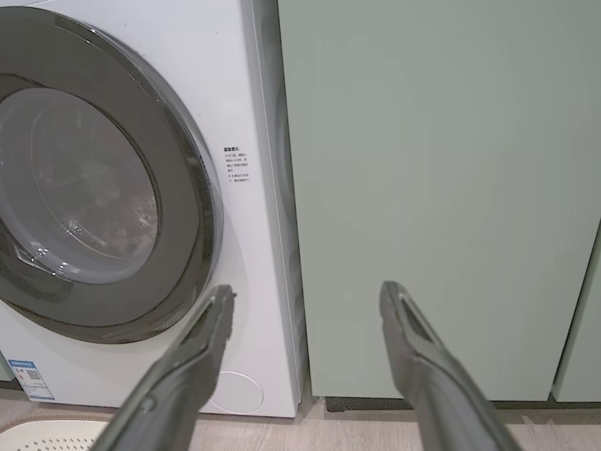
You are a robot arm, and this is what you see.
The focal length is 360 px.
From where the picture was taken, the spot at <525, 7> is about 391 mm away.
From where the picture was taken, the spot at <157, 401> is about 66 mm away.
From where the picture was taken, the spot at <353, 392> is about 623 mm away.
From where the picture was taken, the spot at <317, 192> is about 492 mm away.
